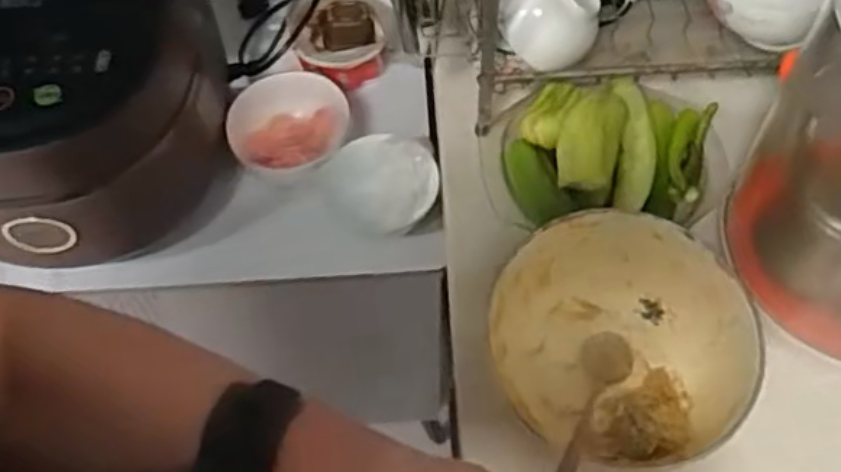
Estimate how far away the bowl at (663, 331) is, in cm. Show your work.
Edge pixels: (487, 341), (764, 341)
Actual size ≈ 22.0 cm
Size in the image = 764 - 487 = 277 px
Focal length ≈ 840 px
Depth = focal length × actual size / size in the image = 840 × 22.0 / 277 = 66.7 cm
